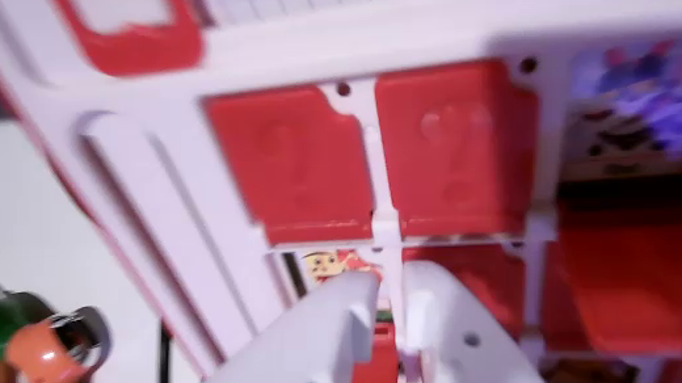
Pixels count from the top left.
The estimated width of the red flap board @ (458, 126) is 2.7 cm.
